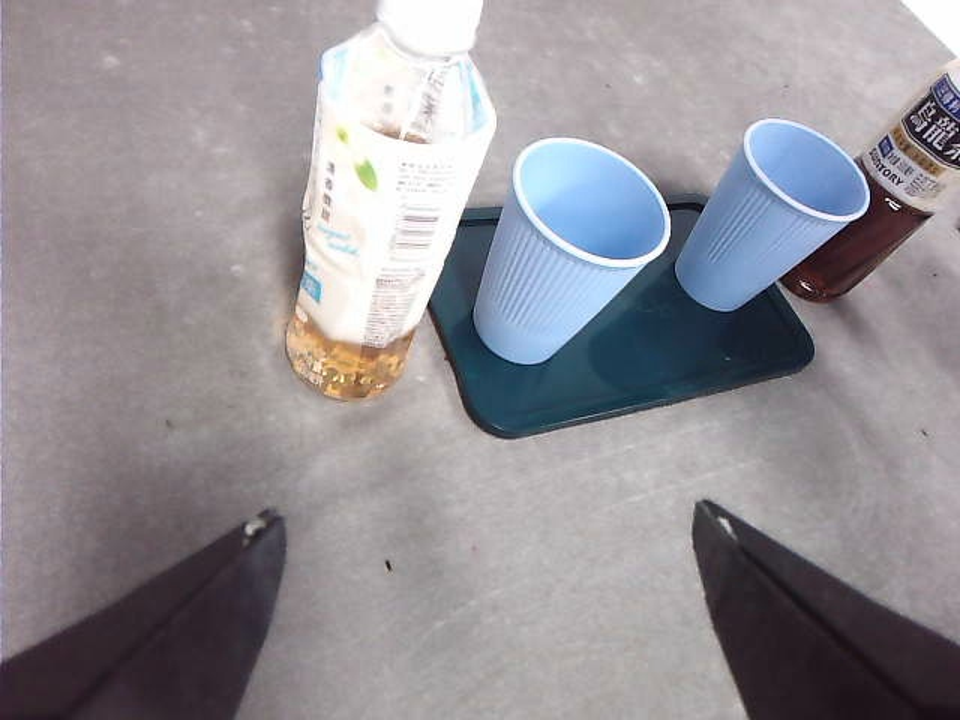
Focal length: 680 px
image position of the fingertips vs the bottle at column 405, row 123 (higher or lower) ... lower
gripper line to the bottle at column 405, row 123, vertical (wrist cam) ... up by 65 mm
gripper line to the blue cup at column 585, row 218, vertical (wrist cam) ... up by 13 mm
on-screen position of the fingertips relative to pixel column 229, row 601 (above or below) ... above
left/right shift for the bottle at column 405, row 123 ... left by 30 mm
